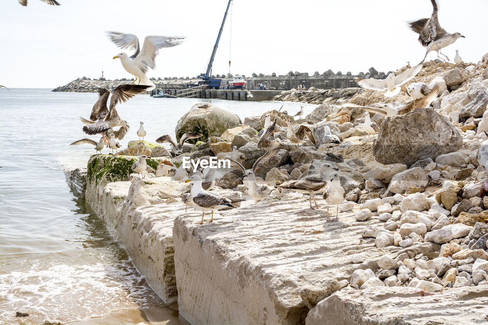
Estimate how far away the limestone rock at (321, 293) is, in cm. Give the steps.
Endpoints: (303, 302), (336, 279)
Real span ~ 29.7 cm
Span in the image = sqrt((336 - 303)**2 + (302 - 279)**2) = 40 px
Focal length ~ 420 px
Distance = focal length * real span / span in the image = 420 * 29.7 / 40 = 311.9 cm
